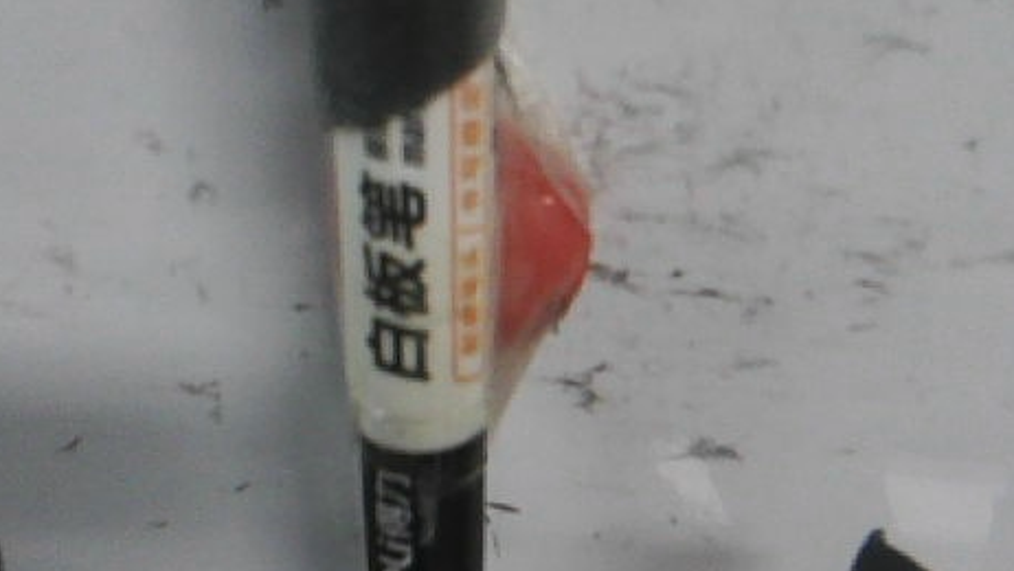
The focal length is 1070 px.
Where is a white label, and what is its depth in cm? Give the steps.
Pixel: (413, 176)
Edge pixels: (340, 259), (492, 256)
Size in pixels = sqrt((492 - 340)^2 + (259 - 256)^2) = 152 px
Actual size ≈ 1.5 cm
Depth = focal length * actual size / size in pixels = 1070 * 1.5 / 152 = 10.6 cm
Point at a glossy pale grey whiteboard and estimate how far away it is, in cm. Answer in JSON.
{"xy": [34, 290], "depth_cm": 13.6}
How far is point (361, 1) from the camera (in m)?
0.091
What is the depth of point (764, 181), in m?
0.123
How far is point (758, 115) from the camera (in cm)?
11.9
